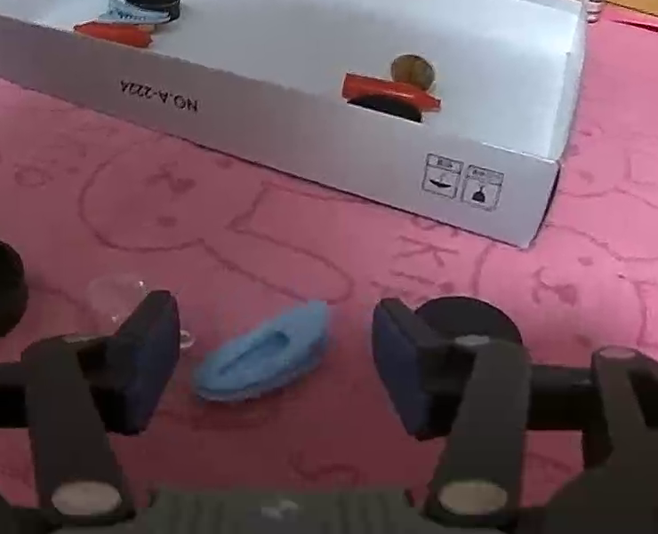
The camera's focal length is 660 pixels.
[INFO] camera-to-pixel (410, 298) distance: 20 cm
[INFO] farther item, pixel (188, 432) vs pixel (316, 80): pixel (316, 80)
[INFO] nearer item, pixel (204, 4) vs pixel (73, 197): pixel (73, 197)
[INFO] pixel (457, 154) depth from viewpoint: 21 cm
[INFO] pixel (176, 194) depth value: 23 cm
[INFO] dist pixel (73, 197) to pixel (188, 432): 11 cm
